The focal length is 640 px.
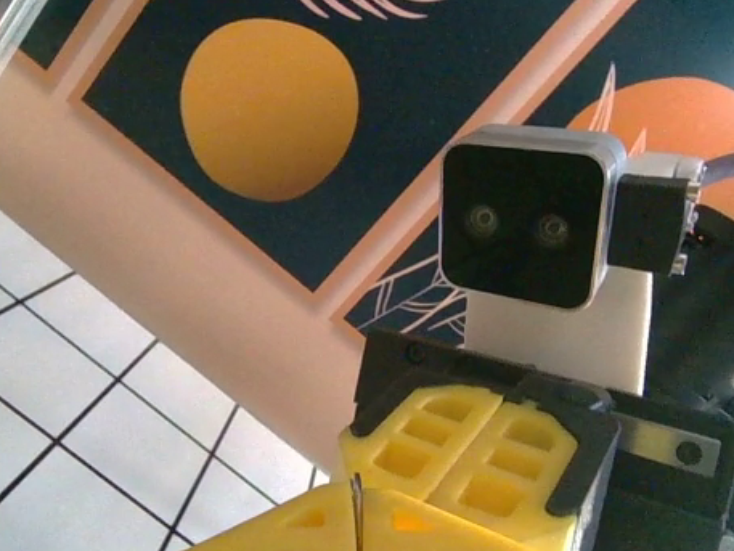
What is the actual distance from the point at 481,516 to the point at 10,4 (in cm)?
66.7

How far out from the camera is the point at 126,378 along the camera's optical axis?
527 millimetres

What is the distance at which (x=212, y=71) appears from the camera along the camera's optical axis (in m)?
0.623

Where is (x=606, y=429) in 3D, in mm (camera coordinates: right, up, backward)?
(53, -34, -141)

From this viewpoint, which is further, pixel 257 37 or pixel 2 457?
pixel 257 37

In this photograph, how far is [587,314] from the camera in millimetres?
173

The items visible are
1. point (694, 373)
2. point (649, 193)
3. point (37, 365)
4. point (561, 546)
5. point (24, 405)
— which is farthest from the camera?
point (37, 365)

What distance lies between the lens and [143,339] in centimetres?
58.9

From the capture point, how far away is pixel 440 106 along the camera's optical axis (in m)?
0.625

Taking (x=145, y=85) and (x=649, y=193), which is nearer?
(x=649, y=193)

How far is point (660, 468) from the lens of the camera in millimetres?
163

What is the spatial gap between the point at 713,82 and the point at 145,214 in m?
0.574

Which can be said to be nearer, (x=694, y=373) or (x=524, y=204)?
(x=524, y=204)

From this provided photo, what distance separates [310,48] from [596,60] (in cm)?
27.1

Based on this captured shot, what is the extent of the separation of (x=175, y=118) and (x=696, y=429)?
58.4 cm

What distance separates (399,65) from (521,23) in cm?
11.9

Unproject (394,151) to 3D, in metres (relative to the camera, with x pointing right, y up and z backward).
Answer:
(0.027, 0.123, -0.639)

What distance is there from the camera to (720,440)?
0.158 m

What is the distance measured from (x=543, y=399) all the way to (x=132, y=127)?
0.591 meters

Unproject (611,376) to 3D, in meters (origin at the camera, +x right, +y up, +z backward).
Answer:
(0.067, -0.028, -0.176)

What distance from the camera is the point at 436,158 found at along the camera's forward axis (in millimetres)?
639

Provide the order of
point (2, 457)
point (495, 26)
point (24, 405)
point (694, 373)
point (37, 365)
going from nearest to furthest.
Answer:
point (694, 373), point (2, 457), point (24, 405), point (37, 365), point (495, 26)

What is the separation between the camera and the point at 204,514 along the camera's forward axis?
46.8 centimetres
